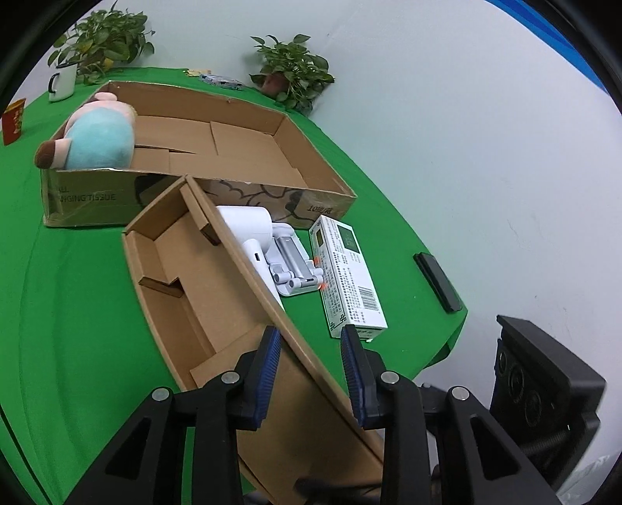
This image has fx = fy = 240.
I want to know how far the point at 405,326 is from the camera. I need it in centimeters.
36 cm
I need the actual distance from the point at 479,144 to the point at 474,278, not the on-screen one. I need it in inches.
16 in
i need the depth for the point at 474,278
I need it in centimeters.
57 cm
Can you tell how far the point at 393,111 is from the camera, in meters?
0.70 m
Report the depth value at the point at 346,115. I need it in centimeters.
86 cm
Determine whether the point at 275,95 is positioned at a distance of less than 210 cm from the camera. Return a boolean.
True
